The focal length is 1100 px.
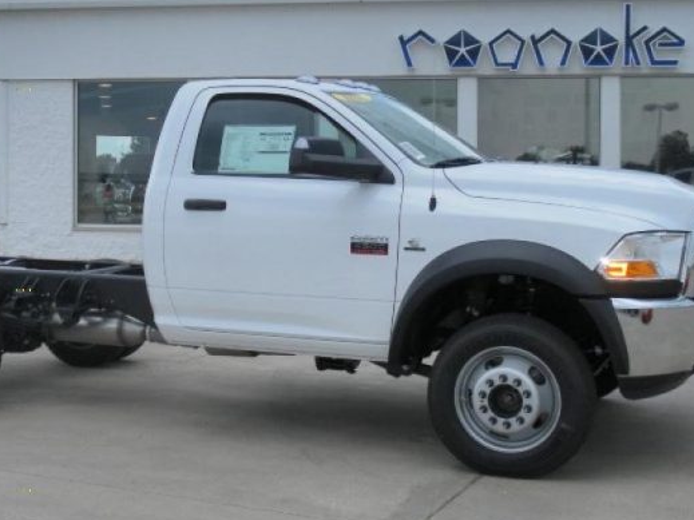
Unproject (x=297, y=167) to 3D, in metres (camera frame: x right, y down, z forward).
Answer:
(-0.28, -0.52, 6.17)

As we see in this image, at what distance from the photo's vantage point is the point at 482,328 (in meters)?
6.09

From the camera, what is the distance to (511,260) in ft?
19.4

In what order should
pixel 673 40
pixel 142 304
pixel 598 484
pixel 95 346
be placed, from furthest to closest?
1. pixel 673 40
2. pixel 95 346
3. pixel 142 304
4. pixel 598 484

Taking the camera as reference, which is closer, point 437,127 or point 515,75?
point 437,127

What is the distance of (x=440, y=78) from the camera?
58.9 ft

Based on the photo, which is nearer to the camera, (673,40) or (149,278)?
(149,278)

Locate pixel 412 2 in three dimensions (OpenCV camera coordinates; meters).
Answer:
(1.05, -4.13, 17.61)

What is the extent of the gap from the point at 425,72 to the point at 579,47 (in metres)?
2.43

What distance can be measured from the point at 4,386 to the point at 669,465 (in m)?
4.91

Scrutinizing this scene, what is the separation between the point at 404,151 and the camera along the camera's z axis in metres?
6.45

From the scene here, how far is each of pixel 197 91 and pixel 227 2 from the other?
11.4 m

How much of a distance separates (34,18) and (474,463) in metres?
14.7

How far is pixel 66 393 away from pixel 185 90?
263 cm

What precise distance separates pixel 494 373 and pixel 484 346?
15 centimetres

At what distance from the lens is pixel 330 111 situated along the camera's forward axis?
6611mm

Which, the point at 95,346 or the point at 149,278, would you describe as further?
the point at 95,346

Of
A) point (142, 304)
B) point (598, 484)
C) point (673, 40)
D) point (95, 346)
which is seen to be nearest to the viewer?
point (598, 484)

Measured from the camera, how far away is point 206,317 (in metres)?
6.72

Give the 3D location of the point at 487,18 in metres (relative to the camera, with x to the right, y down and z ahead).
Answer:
(2.23, -3.85, 17.60)

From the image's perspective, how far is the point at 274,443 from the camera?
22.5 ft

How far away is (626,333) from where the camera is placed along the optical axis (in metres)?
5.82

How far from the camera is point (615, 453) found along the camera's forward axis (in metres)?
6.69
